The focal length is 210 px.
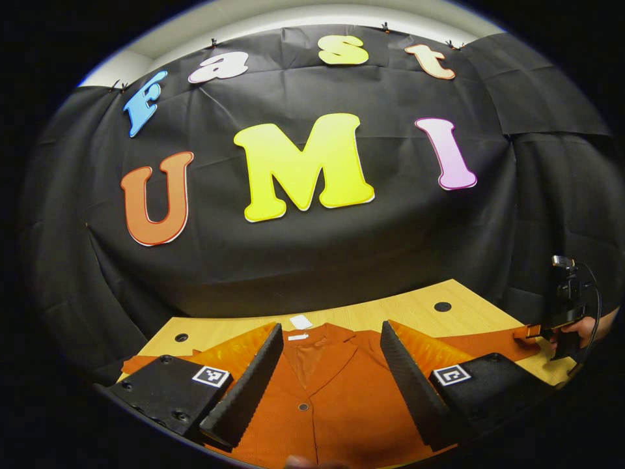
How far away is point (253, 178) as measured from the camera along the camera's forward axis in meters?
0.528

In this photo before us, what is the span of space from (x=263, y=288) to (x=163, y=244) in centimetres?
35.8

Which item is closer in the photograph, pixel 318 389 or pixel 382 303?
pixel 318 389

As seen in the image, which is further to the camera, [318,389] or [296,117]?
[296,117]

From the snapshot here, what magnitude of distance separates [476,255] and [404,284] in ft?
0.991

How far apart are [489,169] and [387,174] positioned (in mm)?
439

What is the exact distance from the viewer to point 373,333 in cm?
45.1

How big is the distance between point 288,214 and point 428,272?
490 mm

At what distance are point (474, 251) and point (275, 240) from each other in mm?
672

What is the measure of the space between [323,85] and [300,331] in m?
0.859

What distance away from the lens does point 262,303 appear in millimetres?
597

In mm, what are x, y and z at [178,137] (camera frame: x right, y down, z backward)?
(-449, -357, -508)

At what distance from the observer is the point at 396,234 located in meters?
0.560

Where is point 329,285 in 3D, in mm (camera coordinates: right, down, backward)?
(49, 170, -591)

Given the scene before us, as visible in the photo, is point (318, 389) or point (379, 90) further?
point (379, 90)

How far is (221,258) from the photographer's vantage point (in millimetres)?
546

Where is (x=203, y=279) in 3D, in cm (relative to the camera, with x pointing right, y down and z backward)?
(-33.2, 15.1, -55.6)

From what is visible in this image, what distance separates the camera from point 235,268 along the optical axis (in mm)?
555

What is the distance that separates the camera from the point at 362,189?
532 millimetres

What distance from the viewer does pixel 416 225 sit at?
1.826ft

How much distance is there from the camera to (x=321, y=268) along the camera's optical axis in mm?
574
